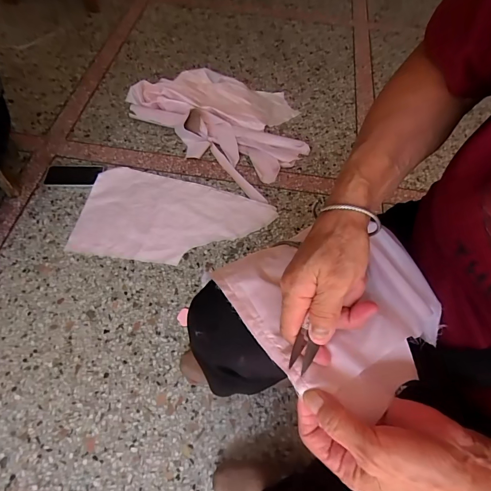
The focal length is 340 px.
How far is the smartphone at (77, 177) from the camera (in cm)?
101.0
